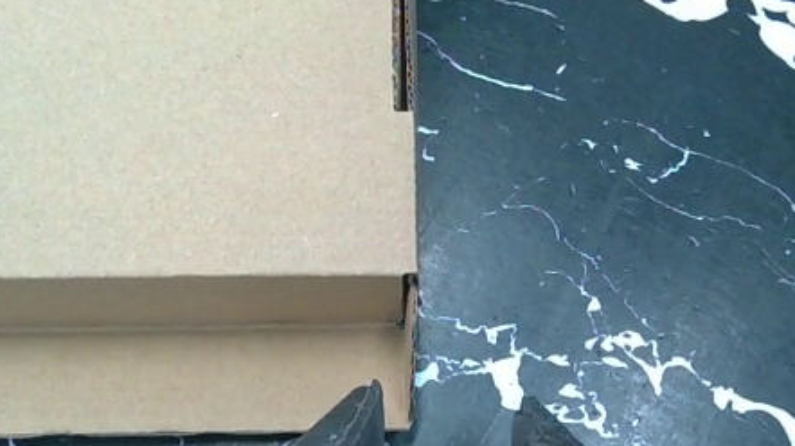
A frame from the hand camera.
Distance the end effector must still advance to draw even with the thin brown corrugated-cardboard paper box near 151,124 in centimetres?
Answer: 5.3 cm
With respect to the gripper, is the thin brown corrugated-cardboard paper box near 151,124 located on the left or on the right?
Answer: Left
